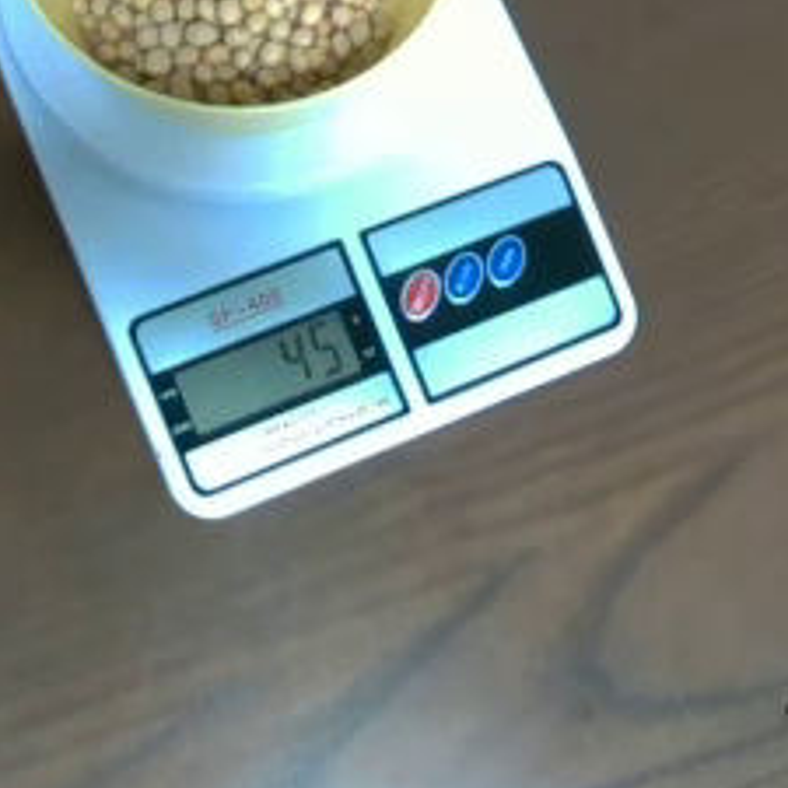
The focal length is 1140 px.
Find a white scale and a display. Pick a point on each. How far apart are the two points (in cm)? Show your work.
White scale: pixel (348, 267), depth ≈ 33.6 cm
Display: pixel (302, 358), depth ≈ 33.3 cm
Gap across the image ≈ 3.0 cm
Depth gap = 33.6 - 33.3 = 0.3 cm
Total distance = √(gap across the image² + depth gap²) = √(3.0² + 0.3²) = 3.0 cm
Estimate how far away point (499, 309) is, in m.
0.341
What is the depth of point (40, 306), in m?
0.345
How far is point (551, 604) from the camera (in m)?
0.345
